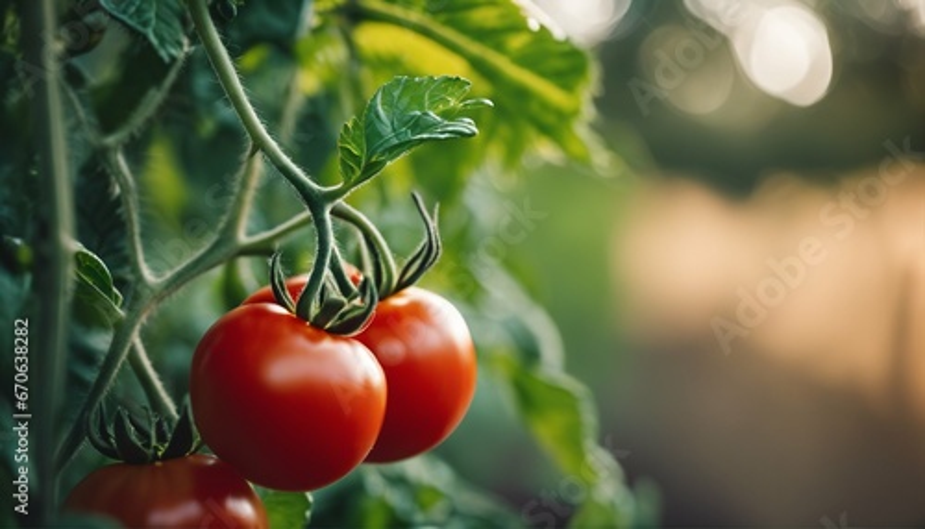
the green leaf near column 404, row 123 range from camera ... 23.2 inches.
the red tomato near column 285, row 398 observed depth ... 23.1 inches.
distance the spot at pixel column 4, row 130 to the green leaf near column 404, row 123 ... 10.1 inches.
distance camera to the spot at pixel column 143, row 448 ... 23.5 inches.
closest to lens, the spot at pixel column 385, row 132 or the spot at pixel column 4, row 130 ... The spot at pixel column 385, row 132.
